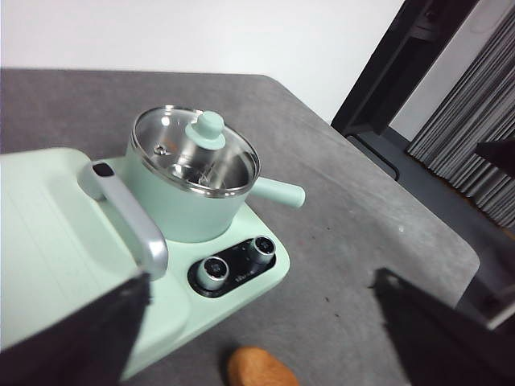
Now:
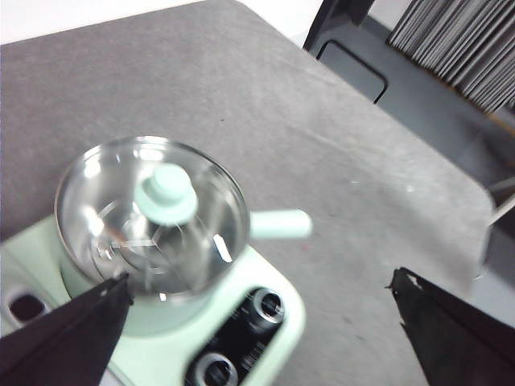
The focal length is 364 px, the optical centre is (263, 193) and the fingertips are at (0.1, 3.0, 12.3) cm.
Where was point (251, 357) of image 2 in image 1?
[243, 277]
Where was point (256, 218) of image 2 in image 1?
[261, 179]
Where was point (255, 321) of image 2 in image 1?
[249, 256]
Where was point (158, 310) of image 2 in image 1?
[184, 196]
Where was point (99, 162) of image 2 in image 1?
[166, 116]
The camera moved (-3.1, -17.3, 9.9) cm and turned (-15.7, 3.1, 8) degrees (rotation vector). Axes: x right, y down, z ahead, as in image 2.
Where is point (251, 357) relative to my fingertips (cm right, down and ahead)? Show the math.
Match in image 1: (243, 277)
Lens distortion: small
Without the rotation = (243, 277) rotated by (15.7, -3.1, -8) degrees = (229, 179)
Shift in y = 179 - 357 = -178 px
Pixels from centre = 179 - 193 = -14 px
Depth = (focal length * move down - pixels from centre * move ahead) / shift = (364 * (-17.3) - (-14) * 9.9) / (-178) = (-6297.2 - (-138.6)) / (-178) = -6158.6 / (-178) = 34.6 cm
Right of the camera = (x - centre x) * depth / focal length = (251 - 263) * 34.6 / 364 = -1.1 cm
Down from the camera = (y - centre y) * depth / focal length = (357 - 193) * 34.6 / 364 = 15.6 cm
Offset = (right, down, depth) - fingertips = (-1.1, 15.6, 34.6) - (0.1, 3.0, 12.3) = (-1.2, 12.6, 22.3) cm
Between the fingers? no
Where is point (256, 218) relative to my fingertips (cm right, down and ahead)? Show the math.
Match in image 1: (261, 179)
Lens distortion: small
Without the rotation = (261, 179) rotated by (15.7, -3.1, -8) degrees = (231, 77)
Shift in y = 77 - 218 = -141 px
Pixels from centre = 77 - 193 = -116 px
Depth = (focal length * move down - pixels from centre * move ahead) / shift = (364 * (-17.3) - (-116) * 9.9) / (-141) = (-6297.2 - (-1148.4)) / (-141) = -5148.8 / (-141) = 36.5 cm
Right of the camera = (x - centre x) * depth / focal length = (256 - 263) * 36.5 / 364 = -0.7 cm
Down from the camera = (y - centre y) * depth / focal length = (218 - 193) * 36.5 / 364 = 2.5 cm
Offset = (right, down, depth) - fingertips = (-0.7, 2.5, 36.5) - (0.1, 3.0, 12.3) = (-0.8, -0.5, 24.2) cm
Between the fingers? no
